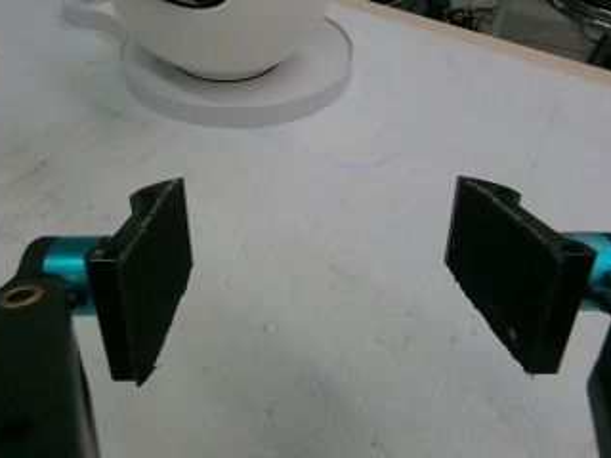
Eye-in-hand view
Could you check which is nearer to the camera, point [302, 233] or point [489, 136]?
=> point [302, 233]
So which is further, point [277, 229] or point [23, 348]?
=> point [277, 229]
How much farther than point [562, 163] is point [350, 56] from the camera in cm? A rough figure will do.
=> 4
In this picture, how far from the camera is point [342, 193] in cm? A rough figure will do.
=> 22
